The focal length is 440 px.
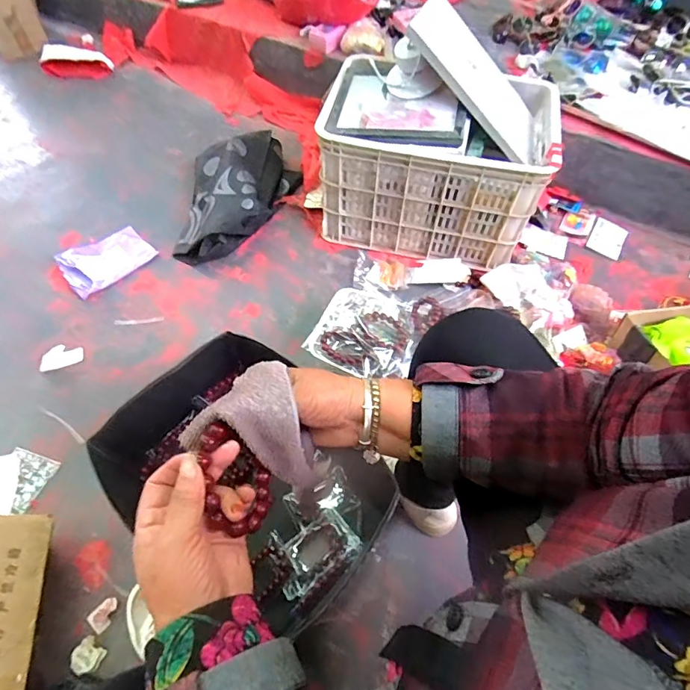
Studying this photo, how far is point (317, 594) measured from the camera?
670 millimetres

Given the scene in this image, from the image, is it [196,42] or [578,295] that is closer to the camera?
[578,295]

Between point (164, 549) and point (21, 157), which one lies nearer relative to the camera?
point (164, 549)

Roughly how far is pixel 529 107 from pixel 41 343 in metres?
1.276

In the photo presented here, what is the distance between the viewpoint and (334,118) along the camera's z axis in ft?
3.139

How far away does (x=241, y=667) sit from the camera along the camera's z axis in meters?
0.255

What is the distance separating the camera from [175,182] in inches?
51.64

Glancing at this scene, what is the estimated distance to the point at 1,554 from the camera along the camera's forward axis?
0.611m

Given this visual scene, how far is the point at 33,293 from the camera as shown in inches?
42.26

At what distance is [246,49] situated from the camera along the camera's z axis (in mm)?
1514

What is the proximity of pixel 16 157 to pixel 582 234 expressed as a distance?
170.1 centimetres

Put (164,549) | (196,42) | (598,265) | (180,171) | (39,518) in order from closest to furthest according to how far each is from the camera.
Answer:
(164,549) < (39,518) < (598,265) < (180,171) < (196,42)

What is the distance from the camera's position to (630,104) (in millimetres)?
1188

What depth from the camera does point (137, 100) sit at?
5.415 feet

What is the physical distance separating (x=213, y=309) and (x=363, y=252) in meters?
0.398

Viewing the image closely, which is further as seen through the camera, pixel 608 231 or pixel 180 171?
pixel 180 171

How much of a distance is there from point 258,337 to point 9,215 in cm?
85.0

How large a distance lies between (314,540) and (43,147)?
4.817 ft

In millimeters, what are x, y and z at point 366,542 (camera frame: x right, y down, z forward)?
(35, 327, 734)

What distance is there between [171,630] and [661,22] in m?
1.967

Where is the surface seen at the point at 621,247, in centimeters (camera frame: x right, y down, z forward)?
(72.7, -25.6, 116.5)

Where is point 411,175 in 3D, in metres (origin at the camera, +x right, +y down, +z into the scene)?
(0.141, -0.362, 0.949)

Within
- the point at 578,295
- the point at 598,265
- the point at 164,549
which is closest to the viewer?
the point at 164,549
